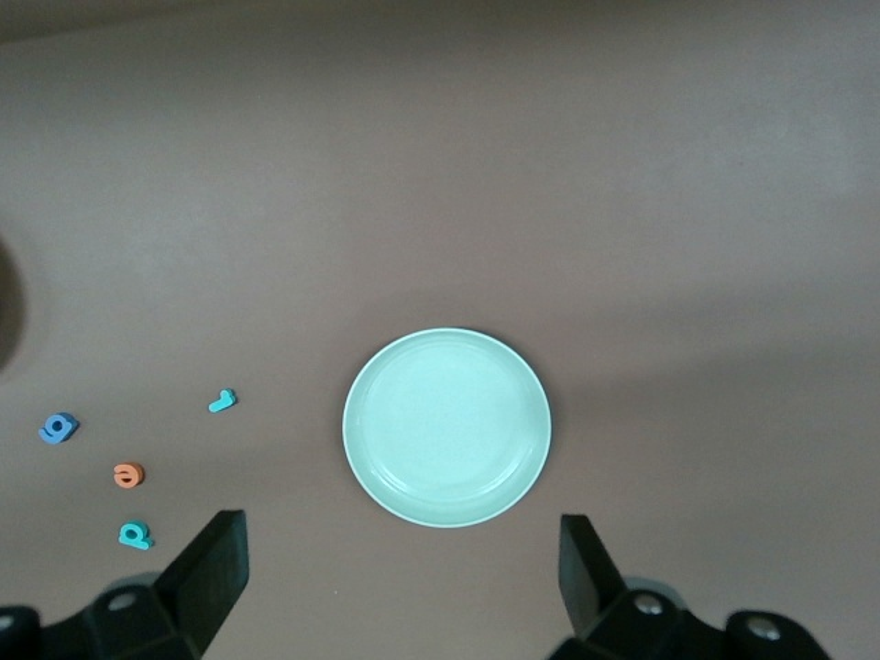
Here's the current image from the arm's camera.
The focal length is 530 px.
how far is the pale mint-green plate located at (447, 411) in front of gripper along the direction its pointing
(Unit: cm) Format: JSON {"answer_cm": 35.6}
In image terms, is the pale mint-green plate left of the end effector? Format: JSON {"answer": false}
